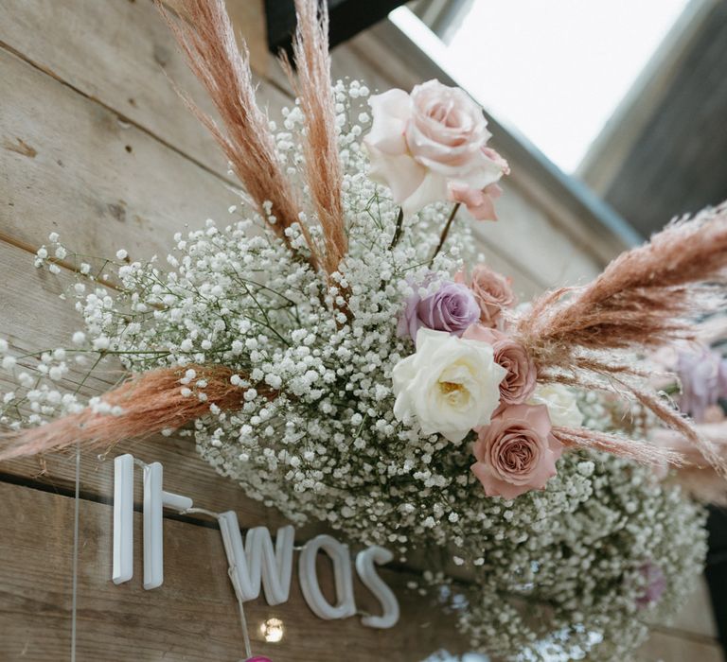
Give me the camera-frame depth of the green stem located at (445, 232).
0.861 meters
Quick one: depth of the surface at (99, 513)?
0.771 meters
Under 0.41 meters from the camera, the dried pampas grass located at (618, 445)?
no
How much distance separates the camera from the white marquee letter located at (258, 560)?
0.839 meters
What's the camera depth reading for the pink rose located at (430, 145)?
0.775 meters
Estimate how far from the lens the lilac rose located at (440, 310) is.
0.809 meters
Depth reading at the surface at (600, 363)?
0.785 meters
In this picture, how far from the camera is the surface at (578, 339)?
0.764 meters
